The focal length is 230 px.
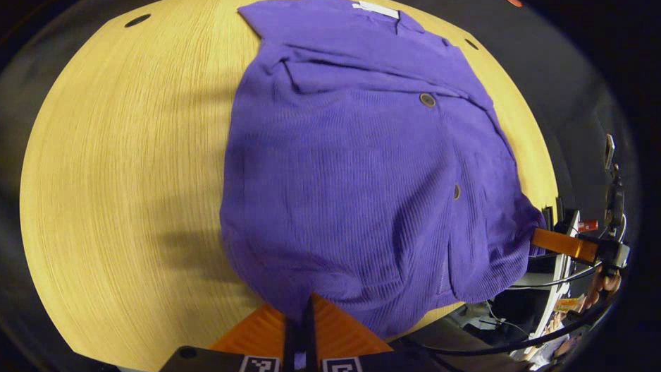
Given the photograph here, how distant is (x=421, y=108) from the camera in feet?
0.880

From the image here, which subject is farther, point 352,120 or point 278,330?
point 352,120

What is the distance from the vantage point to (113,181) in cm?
14.9

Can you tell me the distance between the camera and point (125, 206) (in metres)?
0.149

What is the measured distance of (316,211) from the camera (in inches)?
7.82

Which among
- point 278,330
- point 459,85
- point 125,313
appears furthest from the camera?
point 459,85

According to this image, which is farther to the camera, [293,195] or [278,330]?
[293,195]

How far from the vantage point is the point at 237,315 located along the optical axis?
0.162m

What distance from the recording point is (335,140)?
0.721 ft

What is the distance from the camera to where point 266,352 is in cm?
6.5

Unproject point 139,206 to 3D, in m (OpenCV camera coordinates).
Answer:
(-0.179, 0.017, 0.155)

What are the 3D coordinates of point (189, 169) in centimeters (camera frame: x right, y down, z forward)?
(-12.8, -2.1, 17.8)

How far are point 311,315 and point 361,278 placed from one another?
94 millimetres

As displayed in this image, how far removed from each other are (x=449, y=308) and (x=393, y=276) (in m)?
0.138

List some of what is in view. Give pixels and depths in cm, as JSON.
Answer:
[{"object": "garment", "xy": [356, 173], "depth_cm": 21.7}]

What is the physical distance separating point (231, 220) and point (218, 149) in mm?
78

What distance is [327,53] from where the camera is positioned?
0.786ft

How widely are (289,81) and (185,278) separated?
0.252 metres
